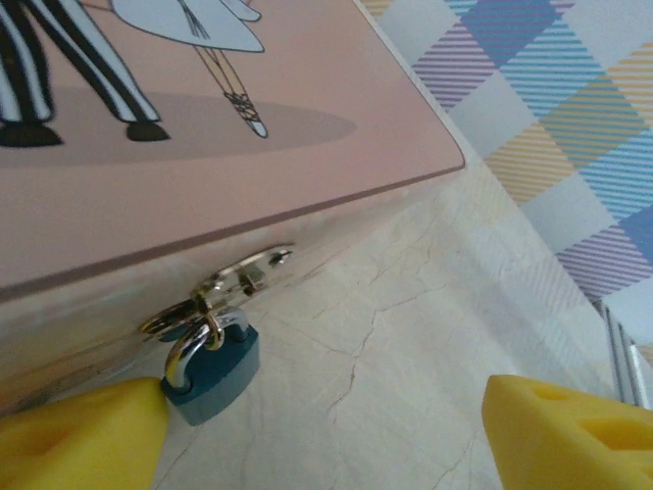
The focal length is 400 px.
Poking the blue padlock at (216, 369) so it moves toward the image's vertical centre line: right or left side?

left

If the camera had to face away from the blue padlock at (216, 369), which way would it rotate, right or left?

right

Would someone who claims the pink tin at (205, 153) lies left of the image centre be mistaken?

no

